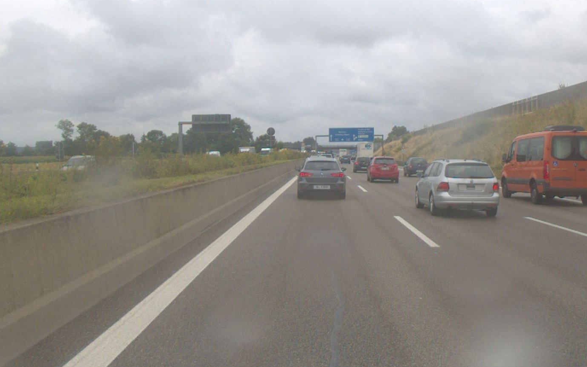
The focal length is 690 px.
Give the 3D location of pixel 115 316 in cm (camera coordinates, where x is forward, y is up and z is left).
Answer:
(663, -119, 167)

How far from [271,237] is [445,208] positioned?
215 inches

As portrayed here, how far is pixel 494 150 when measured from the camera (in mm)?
72298

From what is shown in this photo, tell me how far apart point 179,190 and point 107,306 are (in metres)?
4.92

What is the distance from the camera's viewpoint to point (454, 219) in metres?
17.0

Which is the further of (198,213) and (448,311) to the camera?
(198,213)

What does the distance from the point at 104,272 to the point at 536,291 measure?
4.81 m

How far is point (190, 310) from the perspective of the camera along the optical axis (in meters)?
6.95

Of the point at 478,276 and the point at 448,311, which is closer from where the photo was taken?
the point at 448,311

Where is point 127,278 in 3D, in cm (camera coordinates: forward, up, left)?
(810, -104, 190)

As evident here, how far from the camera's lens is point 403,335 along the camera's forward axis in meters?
5.78

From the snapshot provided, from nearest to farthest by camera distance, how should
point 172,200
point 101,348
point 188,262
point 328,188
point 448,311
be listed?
point 101,348
point 448,311
point 188,262
point 172,200
point 328,188

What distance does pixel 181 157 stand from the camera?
22482mm

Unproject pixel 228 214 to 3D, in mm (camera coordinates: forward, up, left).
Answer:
(16700, -700, 1566)

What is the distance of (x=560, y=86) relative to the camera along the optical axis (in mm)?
72099

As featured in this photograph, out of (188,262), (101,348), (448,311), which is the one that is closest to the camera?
(101,348)

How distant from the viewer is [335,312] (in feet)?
22.6

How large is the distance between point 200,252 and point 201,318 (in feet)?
14.4

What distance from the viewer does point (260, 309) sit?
6.93 metres

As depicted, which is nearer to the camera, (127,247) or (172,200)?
(127,247)

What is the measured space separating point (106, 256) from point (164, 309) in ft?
3.63

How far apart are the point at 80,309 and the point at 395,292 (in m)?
3.34

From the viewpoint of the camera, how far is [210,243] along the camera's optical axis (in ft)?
39.1
